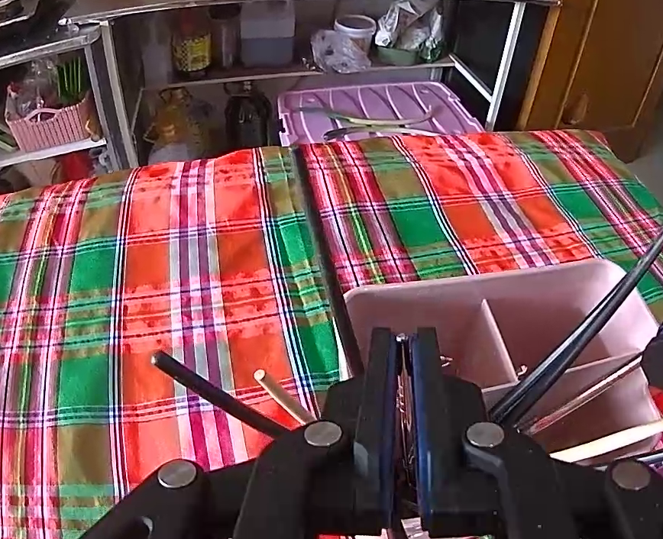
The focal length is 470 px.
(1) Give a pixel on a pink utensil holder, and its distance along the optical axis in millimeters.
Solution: <535, 312>, 226 millimetres
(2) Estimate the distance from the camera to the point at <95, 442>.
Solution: around 276 millimetres
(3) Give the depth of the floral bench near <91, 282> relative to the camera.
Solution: not visible
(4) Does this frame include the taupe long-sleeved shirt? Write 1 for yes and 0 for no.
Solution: 0
